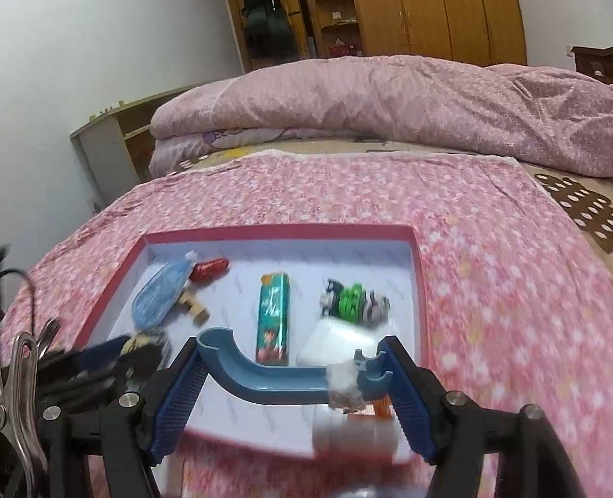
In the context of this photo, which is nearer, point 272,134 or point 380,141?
point 380,141

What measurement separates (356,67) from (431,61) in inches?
8.08

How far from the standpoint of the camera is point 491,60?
1.884 meters

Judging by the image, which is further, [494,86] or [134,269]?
[494,86]

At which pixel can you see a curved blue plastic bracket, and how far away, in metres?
(274, 379), 0.099 metres

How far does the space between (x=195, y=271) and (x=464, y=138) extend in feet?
1.852

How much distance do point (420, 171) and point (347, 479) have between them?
0.412 meters

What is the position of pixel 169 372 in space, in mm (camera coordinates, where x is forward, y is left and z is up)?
(82, 45, -41)

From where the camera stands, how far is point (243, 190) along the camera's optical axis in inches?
16.72

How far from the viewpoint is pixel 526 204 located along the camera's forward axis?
306 mm

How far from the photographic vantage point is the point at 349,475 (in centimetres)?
12.9

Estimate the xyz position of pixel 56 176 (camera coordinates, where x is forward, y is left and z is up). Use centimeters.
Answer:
(106.9, 130.9, 41.0)

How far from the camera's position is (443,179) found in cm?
39.1

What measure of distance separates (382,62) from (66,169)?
62.02 inches

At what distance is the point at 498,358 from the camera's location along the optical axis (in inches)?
6.08

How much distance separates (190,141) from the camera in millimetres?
779

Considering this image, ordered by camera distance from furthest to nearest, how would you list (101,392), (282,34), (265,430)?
(282,34)
(265,430)
(101,392)

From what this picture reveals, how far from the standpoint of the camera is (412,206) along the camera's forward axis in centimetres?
31.3
